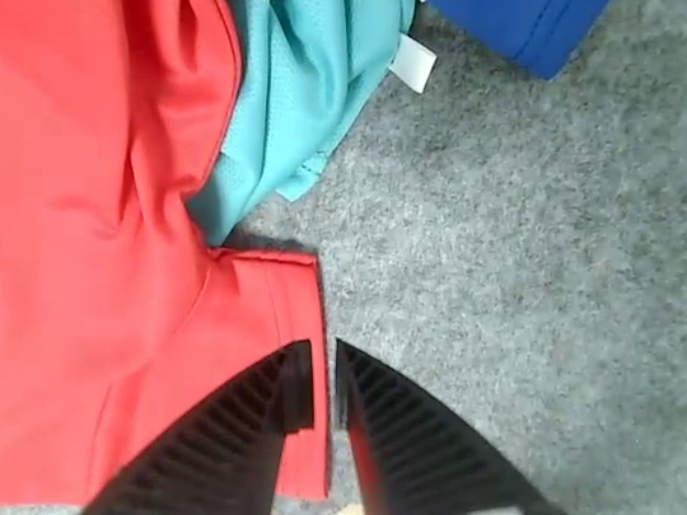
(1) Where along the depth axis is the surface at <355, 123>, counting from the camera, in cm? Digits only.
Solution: 18.5
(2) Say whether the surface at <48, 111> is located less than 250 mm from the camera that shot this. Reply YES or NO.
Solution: YES
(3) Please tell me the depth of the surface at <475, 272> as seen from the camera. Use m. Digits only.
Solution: 0.205
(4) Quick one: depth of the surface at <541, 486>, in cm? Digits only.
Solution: 23.2
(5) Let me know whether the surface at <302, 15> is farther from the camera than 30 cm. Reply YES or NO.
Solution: NO
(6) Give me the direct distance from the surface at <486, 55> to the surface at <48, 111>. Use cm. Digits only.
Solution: 12.6
